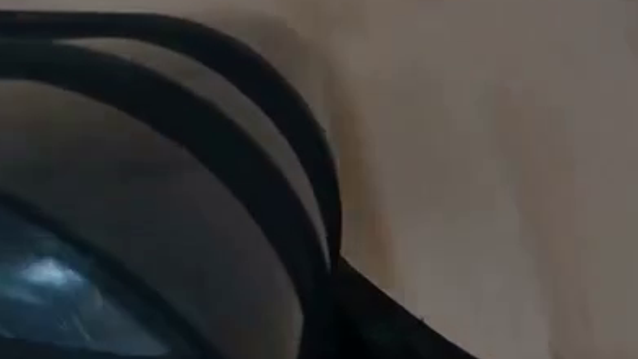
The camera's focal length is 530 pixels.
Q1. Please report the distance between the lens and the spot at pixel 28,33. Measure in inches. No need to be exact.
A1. 8 in

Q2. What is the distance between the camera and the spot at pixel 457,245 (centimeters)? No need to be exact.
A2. 19 cm

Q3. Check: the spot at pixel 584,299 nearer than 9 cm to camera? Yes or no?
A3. No

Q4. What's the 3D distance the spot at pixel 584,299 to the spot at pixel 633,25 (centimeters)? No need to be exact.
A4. 9 cm

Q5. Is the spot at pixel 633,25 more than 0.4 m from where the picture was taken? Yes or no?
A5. No

